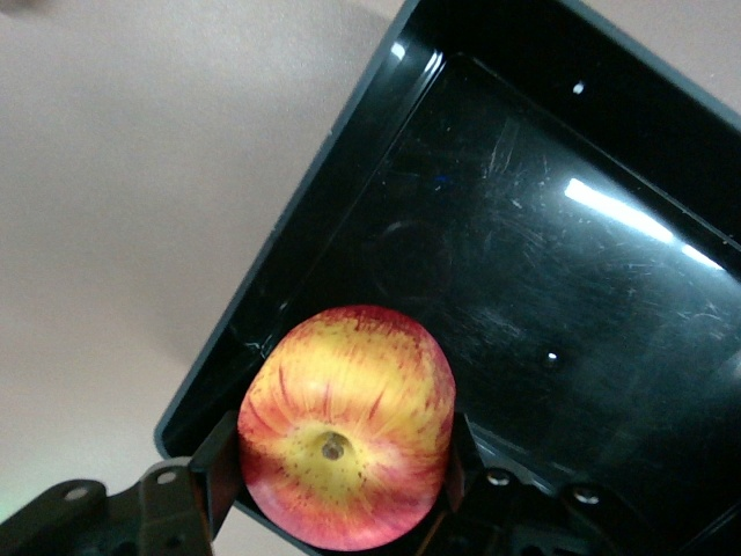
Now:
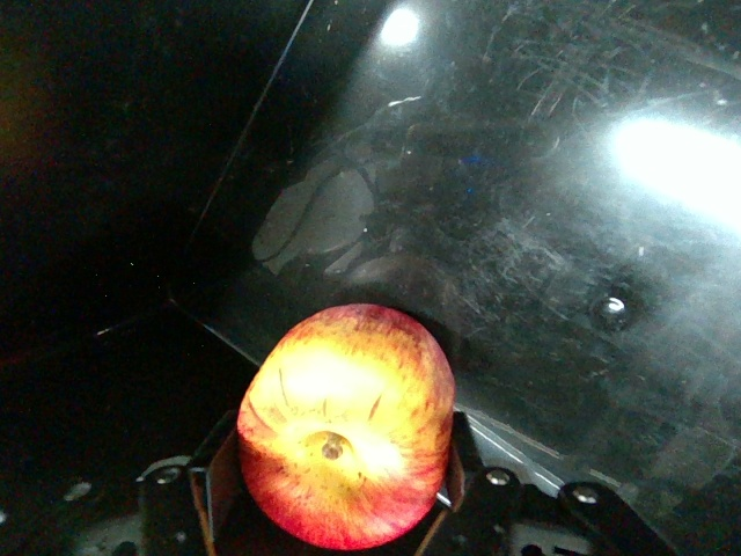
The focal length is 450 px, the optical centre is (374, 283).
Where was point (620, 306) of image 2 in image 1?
[554, 357]
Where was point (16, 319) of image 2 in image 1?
[207, 385]
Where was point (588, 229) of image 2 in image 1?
[535, 314]
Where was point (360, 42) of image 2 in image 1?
[397, 204]
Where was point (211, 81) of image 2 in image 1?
[314, 238]
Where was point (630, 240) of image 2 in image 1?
[558, 320]
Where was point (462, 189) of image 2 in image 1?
[460, 290]
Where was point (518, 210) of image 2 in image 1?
[493, 302]
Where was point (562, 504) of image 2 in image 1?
on the gripper
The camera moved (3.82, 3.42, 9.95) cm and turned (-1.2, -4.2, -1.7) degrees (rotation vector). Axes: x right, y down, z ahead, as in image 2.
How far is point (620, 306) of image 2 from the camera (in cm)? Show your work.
In image 1: (554, 357)
Lens distortion: small
Corrected for the turn = (554, 357) rotated by (1.2, 4.2, 1.7) degrees = (591, 356)
Disparity in y = 356 − 306 = 50 px
Pixels from centre = 356 − 283 = 73 px
Depth = (focal length × move down − pixels from centre × move ahead) ÷ disparity = (450 × 3.42 − 73 × 9.95) ÷ 50 = (1539 − 726.35) ÷ 50 = 812.65 ÷ 50 = 16.3 cm
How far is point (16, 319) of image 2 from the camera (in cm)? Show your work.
In image 1: (207, 385)
Lens distortion: small
Corrected for the turn = (207, 385) rotated by (1.2, 4.2, 1.7) degrees = (242, 368)
Disparity in x = 242 − 16 = 226 px
Pixels from centre = 242 − 374 = -132 px
Depth = (focal length × move right − pixels from centre × move ahead) ÷ disparity = (450 × 3.82 − (-132) × 9.95) ÷ 226 = (1719 − (-1313.4)) ÷ 226 = 3032.4 ÷ 226 = 13.4 cm
